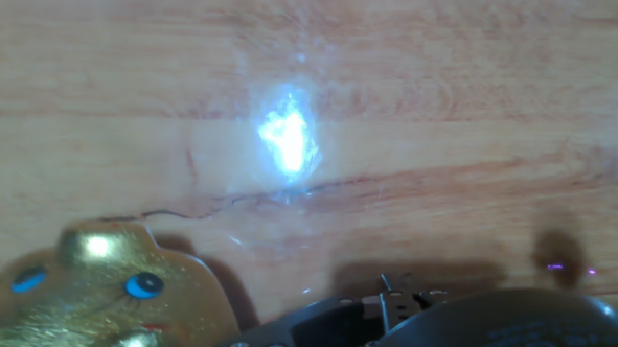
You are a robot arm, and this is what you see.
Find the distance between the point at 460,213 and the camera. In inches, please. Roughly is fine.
10 in from the camera.
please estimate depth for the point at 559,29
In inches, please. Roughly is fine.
It's roughly 11 in from the lens.
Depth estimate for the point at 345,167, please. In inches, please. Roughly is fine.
The depth is 11 in.
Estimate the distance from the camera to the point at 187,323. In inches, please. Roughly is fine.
That's 7 in.
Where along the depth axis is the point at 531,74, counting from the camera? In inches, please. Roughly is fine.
11 in from the camera.
